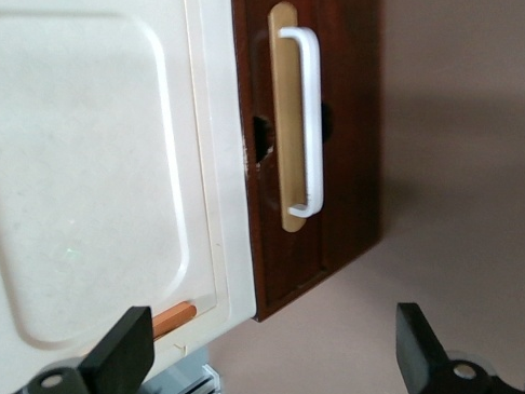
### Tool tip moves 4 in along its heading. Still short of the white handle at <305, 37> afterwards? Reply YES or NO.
YES

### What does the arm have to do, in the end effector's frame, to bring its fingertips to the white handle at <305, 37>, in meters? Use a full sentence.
In the end effector's frame, the offset from the fingertips to the white handle at <305, 37> is 0.016 m to the right, 0.119 m up and 0.203 m forward.

